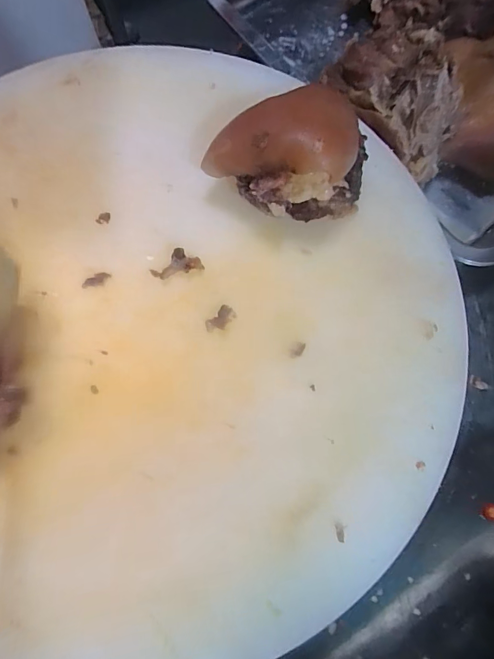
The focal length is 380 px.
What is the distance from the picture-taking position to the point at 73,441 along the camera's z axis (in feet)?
0.68

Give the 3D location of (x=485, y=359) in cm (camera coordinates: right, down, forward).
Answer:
(18.8, 2.3, 30.3)

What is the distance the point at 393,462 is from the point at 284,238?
144 millimetres

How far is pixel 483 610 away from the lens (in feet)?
0.89

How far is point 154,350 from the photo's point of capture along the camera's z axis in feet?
0.72

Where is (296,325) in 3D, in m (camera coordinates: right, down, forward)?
(0.029, -0.002, 0.226)

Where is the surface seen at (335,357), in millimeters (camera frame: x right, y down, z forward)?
(51, 16, 222)

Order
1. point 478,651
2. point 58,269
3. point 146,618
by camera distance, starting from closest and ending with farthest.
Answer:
point 146,618, point 58,269, point 478,651

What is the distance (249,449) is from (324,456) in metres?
0.04

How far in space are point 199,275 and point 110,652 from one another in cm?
19.7

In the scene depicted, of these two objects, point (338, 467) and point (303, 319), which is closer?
point (338, 467)

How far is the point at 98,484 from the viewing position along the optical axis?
0.20 meters

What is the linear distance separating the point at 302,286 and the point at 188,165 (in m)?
0.11

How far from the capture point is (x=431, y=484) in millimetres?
207

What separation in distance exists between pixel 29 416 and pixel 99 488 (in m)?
0.05

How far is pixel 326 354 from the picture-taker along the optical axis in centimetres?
22.2

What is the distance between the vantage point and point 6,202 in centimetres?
23.8

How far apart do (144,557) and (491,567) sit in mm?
256

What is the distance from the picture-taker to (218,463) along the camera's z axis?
0.21 m

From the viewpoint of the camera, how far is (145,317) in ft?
0.74

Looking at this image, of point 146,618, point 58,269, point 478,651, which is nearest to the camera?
point 146,618

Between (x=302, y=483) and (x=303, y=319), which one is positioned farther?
(x=303, y=319)
